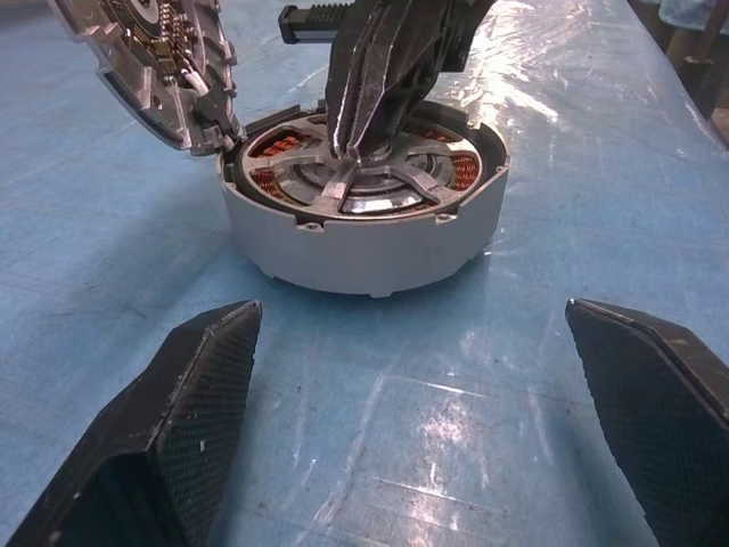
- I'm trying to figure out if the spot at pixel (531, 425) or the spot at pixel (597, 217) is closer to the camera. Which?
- the spot at pixel (531, 425)
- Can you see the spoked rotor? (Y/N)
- Y
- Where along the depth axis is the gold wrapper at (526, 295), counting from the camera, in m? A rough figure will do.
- I can't spot any gold wrapper.
